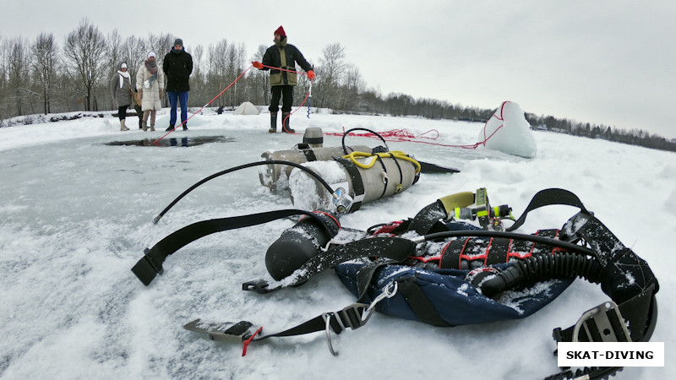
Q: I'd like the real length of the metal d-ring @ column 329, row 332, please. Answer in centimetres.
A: I'd say 7.1 cm.
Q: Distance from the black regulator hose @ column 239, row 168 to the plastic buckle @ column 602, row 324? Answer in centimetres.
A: About 92.8 cm apart.
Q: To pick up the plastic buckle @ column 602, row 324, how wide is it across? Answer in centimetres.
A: 6.7 cm or so.
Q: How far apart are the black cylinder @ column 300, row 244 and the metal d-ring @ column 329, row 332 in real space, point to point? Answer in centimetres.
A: The distance is about 25.3 cm.
